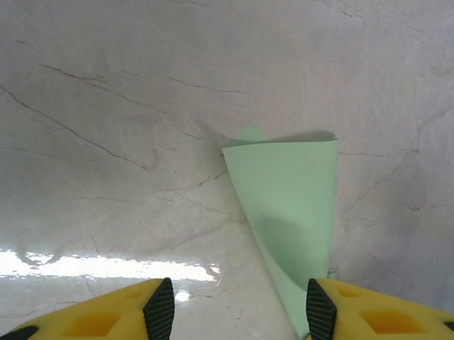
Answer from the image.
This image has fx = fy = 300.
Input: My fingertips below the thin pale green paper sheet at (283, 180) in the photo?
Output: yes
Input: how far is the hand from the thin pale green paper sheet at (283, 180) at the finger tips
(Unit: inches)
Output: 3.6
